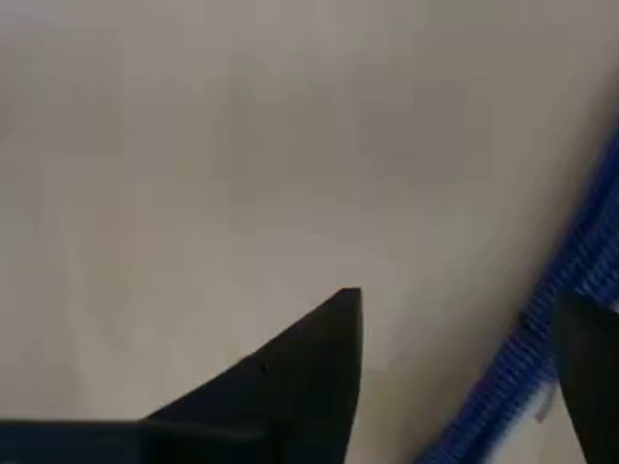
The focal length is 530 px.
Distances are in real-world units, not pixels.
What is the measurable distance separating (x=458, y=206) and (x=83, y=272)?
0.345ft

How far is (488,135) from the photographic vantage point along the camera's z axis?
0.124 meters

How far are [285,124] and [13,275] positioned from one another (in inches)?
3.60

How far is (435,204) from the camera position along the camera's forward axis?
0.436ft

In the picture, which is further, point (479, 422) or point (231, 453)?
point (479, 422)

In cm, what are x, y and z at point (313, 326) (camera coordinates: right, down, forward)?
(0.1, 1.5, 8.5)

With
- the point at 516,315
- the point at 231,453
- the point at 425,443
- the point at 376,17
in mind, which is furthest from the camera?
the point at 425,443

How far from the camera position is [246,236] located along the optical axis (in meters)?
0.146

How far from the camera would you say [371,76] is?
0.123 m

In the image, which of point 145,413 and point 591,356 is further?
point 145,413

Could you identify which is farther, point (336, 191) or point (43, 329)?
point (43, 329)

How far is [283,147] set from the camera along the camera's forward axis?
5.28 inches

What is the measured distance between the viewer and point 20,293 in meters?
0.166

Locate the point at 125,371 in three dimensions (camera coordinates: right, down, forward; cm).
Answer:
(-5.4, 4.2, 17.2)

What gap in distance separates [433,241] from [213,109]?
0.211 feet

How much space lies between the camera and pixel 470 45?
11.6 centimetres

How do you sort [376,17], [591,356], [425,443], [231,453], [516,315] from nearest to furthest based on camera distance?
[231,453] → [591,356] → [376,17] → [516,315] → [425,443]

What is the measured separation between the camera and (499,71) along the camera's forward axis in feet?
0.384

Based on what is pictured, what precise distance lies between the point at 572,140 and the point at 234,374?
9.7cm

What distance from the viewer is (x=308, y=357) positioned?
7.4cm

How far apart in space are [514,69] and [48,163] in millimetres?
119

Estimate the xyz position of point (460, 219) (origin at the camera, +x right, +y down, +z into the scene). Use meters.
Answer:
(0.039, -0.003, 0.134)

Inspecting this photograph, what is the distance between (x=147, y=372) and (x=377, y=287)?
77 millimetres
